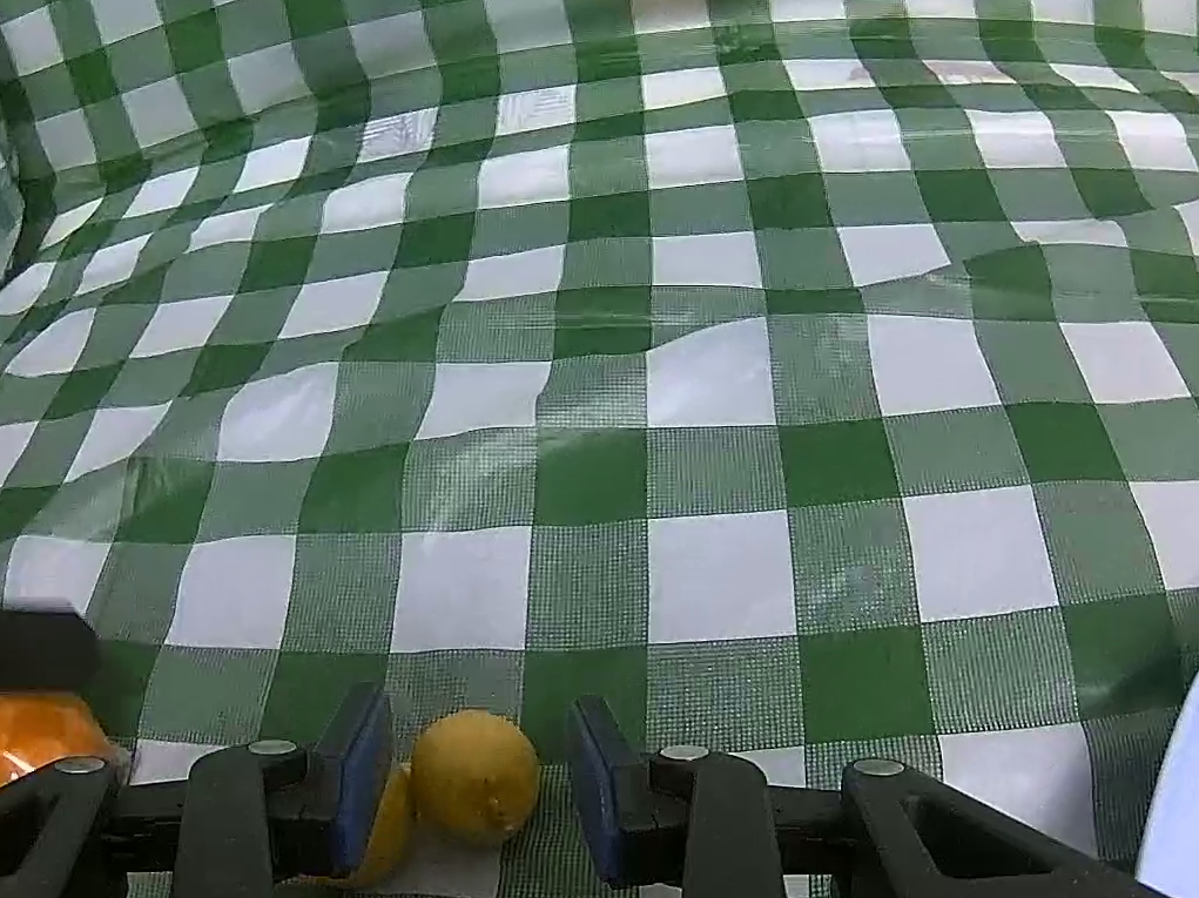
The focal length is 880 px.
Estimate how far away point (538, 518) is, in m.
0.212
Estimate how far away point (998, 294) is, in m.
0.213
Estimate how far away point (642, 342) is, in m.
0.236
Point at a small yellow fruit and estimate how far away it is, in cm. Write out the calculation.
Position in the image: (477, 765)
Endpoints: (416, 745), (534, 804)
Size in the image = sqrt((534 - 416)^2 + (804 - 745)^2) = 132 px
Real size ≈ 2.6 cm
Depth = focal length * real size / size in the image = 880 * 2.6 / 132 = 17.3 cm
